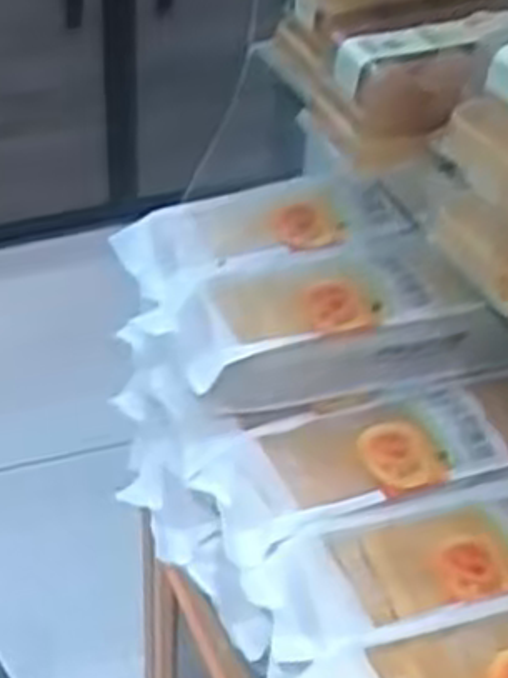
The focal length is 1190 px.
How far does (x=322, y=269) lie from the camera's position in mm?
1098

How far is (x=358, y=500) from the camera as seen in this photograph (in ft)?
3.04

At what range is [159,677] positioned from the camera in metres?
1.48

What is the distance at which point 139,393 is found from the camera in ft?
3.83

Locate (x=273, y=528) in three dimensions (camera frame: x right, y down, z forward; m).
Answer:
(0.016, 0.147, 0.915)

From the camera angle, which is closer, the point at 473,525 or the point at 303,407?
the point at 473,525

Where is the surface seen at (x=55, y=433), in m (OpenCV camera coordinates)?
(-0.374, 0.178, 2.224)

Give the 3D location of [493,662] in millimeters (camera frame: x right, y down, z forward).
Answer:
(161, 216, 796)

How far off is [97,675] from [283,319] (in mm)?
924

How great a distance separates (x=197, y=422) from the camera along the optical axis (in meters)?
1.03

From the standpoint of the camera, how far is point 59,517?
2.06m

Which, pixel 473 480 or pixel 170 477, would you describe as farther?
pixel 170 477

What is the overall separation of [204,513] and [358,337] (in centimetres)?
20.2

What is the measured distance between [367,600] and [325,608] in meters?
0.03

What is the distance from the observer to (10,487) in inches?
82.96

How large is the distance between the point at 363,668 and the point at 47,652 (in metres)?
1.12

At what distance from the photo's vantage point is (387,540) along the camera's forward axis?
2.946ft

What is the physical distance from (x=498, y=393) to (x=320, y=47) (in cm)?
33.4

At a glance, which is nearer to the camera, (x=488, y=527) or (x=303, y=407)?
(x=488, y=527)

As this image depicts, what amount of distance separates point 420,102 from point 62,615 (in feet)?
3.88

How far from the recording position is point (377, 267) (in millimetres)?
1115
